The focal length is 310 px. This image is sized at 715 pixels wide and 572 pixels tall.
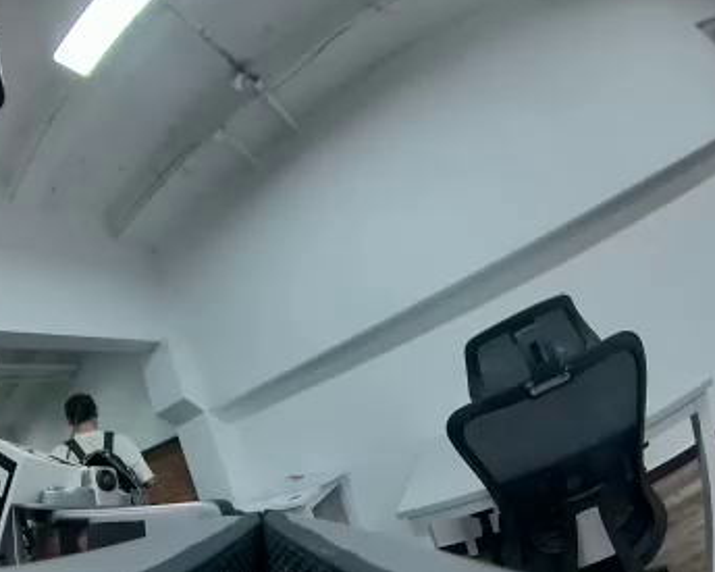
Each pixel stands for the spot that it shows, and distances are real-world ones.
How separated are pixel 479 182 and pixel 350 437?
1635 millimetres

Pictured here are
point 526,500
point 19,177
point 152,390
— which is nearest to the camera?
point 526,500

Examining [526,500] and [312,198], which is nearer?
[526,500]

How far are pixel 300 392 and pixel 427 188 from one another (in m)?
1.449

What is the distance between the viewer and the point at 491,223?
1695 mm

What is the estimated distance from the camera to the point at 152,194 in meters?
1.974

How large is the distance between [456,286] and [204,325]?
67.45 inches

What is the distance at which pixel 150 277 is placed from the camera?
2.224m

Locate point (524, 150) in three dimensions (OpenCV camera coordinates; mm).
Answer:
(928, -748, 1714)

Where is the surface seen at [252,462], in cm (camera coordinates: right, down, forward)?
(-71.5, 127.3, 193.3)

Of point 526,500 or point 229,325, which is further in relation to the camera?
point 229,325

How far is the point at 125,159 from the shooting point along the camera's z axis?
1.832m

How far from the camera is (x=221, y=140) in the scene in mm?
1957

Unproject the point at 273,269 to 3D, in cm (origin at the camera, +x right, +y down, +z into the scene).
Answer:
(-54.4, -12.0, 203.4)

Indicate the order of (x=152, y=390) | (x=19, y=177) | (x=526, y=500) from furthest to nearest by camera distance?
(x=152, y=390) → (x=19, y=177) → (x=526, y=500)

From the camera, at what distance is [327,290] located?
189.8 cm

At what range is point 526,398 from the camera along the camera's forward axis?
2.158 ft

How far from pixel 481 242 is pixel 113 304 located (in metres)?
2.330

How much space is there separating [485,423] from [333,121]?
2050 mm

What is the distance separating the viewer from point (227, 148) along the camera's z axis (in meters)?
2.108

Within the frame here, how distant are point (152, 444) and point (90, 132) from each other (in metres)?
2.575

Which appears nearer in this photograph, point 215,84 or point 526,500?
point 526,500

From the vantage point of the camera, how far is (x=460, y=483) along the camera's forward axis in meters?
0.852
